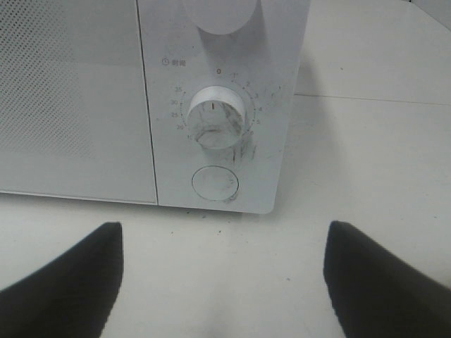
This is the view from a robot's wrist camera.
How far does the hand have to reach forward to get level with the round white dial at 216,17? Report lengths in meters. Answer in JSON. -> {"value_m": 0.091}
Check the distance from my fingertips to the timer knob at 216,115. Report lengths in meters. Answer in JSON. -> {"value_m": 0.107}
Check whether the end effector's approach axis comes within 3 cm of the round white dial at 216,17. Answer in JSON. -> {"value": false}
